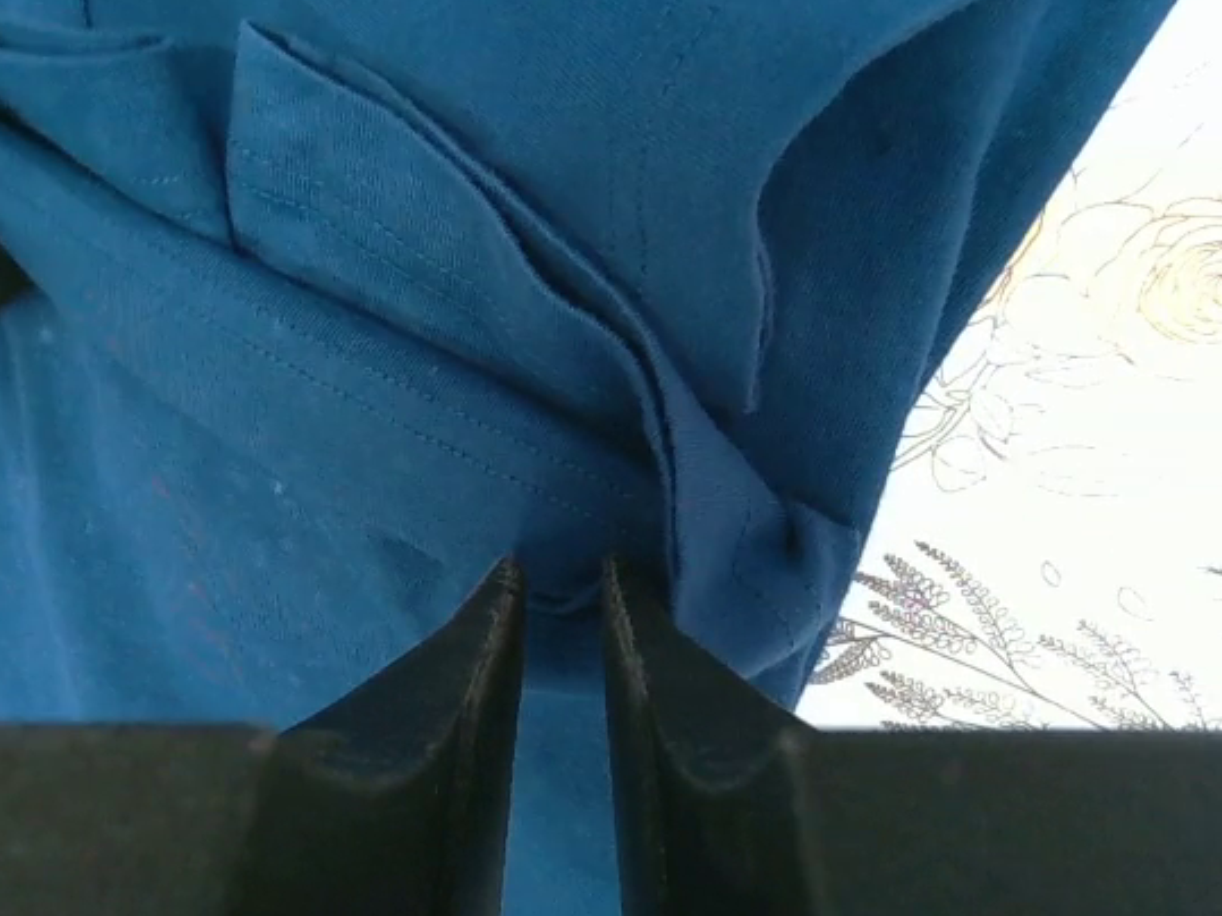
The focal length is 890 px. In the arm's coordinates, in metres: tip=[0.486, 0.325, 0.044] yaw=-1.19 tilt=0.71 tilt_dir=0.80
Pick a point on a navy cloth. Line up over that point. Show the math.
Navy cloth: at (456, 234)
Where the gripper would land: (566, 568)
Error right in the picture ≈ -0.018 m
Error up in the picture ≈ 0.056 m
Picture right, in the arm's axes = (cos(yaw), sin(yaw)) = (cos(-1.19), sin(-1.19)) = (0.372, -0.928)
Picture up, in the arm's axes = (-sin(yaw), cos(yaw)) = (0.928, 0.372)
Move = error right * picture right + error up * picture up = -0.018 * (0.372, -0.928) + 0.056 * (0.928, 0.372) = (0.045, 0.038) m
New position = tip + move = (0.486, 0.325) + (0.045, 0.038) = (0.531, 0.363) m
Length of the move = sqrt(0.045^2 + 0.038^2) = 0.059 m
Lined up to begin with (within 0.02 m)? 0.059 >= 0.02, so no
